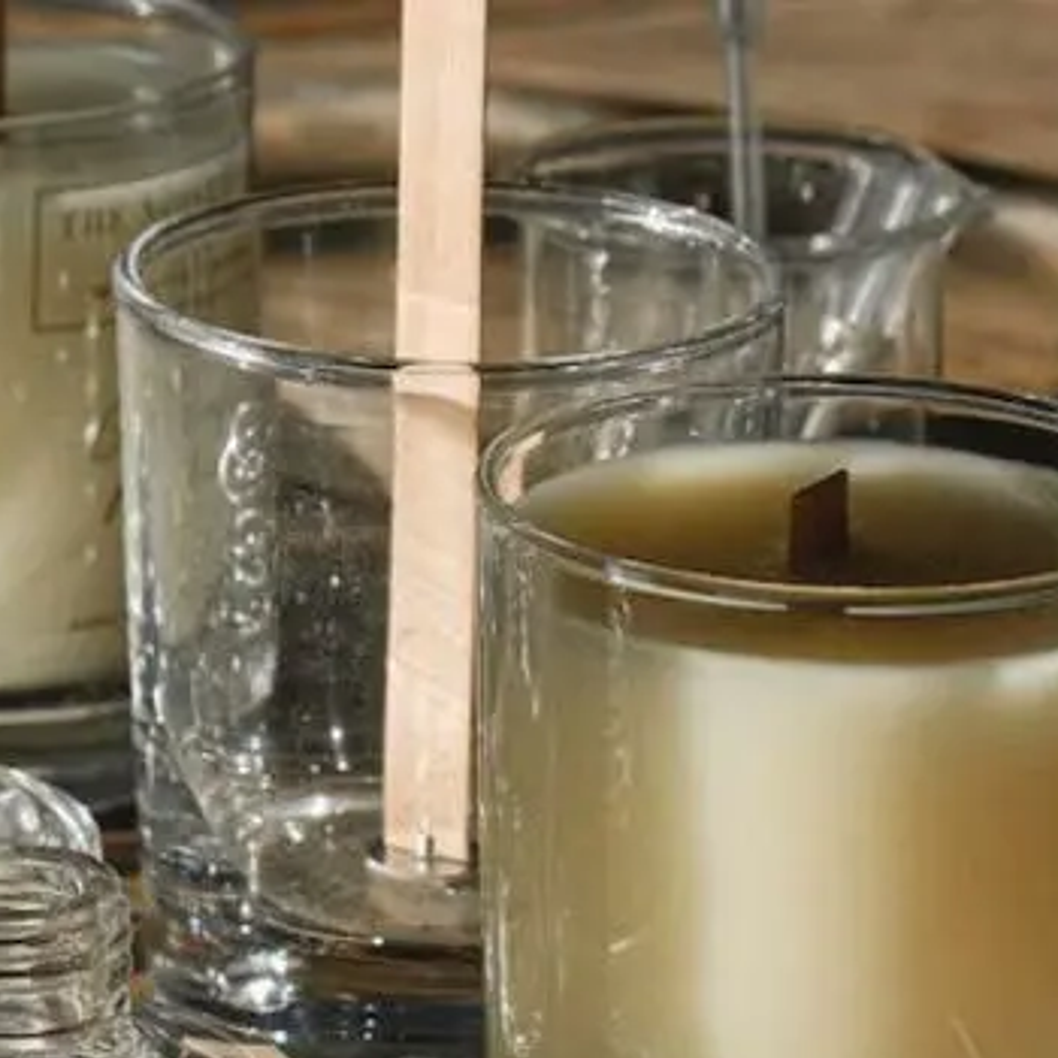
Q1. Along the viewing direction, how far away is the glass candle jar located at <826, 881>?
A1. Approximately 79.3 centimetres.

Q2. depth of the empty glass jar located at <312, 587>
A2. Approximately 87.7 centimetres.

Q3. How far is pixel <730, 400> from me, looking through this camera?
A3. Approximately 83.9 centimetres.

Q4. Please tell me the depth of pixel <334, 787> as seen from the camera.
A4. Approximately 88.7 centimetres.

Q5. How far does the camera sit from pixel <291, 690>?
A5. Approximately 88.4 centimetres.

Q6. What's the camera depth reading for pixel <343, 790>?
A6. Approximately 88.7 centimetres.

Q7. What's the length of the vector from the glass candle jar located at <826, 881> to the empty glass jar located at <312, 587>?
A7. Approximately 10.5 centimetres.

